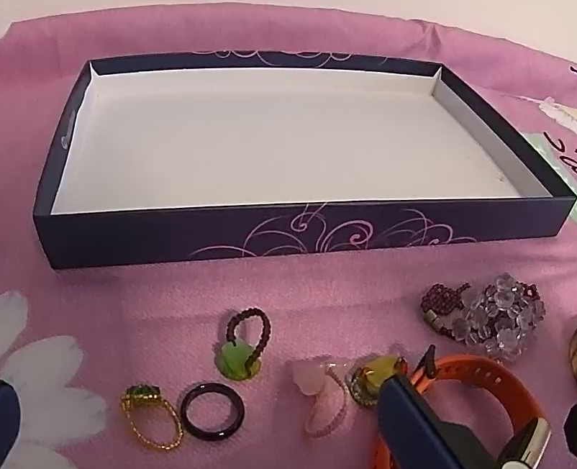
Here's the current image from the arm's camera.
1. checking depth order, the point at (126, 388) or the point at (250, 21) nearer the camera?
the point at (126, 388)
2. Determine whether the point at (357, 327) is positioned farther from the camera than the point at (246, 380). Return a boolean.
true
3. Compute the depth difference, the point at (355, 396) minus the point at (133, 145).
-0.100 m
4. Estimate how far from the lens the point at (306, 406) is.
0.153 m
